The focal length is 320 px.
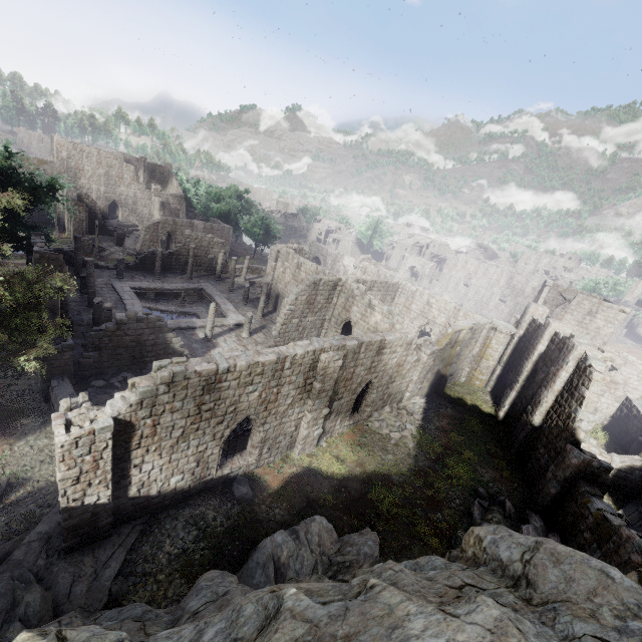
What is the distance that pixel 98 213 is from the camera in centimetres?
4912

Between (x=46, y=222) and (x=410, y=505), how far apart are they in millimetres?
67078

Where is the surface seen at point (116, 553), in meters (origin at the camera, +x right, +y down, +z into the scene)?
(-7.04, 8.00, 11.06)

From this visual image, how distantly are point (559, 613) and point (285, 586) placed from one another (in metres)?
3.97

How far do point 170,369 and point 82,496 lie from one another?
4574 mm

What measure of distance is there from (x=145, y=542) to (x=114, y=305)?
21.0 meters

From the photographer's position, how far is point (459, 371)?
29422 mm

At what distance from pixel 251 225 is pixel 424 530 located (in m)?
54.6

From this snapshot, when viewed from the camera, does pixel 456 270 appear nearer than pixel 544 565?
No

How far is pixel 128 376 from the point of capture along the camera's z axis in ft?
62.3

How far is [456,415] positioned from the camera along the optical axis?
24438 millimetres

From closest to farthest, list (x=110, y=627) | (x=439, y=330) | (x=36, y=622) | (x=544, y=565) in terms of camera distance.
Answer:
(x=544, y=565) → (x=110, y=627) → (x=36, y=622) → (x=439, y=330)

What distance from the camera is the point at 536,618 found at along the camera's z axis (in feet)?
14.6

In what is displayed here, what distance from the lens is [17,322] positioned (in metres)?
12.6

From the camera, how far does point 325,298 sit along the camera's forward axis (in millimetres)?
27891

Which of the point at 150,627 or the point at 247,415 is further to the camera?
the point at 247,415

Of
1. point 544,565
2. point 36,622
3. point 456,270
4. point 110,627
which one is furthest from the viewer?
point 456,270

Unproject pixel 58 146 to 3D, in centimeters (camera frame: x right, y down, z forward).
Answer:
(-4086, -2711, 5000)

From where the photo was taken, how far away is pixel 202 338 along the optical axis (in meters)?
26.0

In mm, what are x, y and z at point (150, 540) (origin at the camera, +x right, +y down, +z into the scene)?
(-6323, 8151, 11938)

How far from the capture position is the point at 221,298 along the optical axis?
33875 millimetres

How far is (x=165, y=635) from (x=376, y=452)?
50.5ft
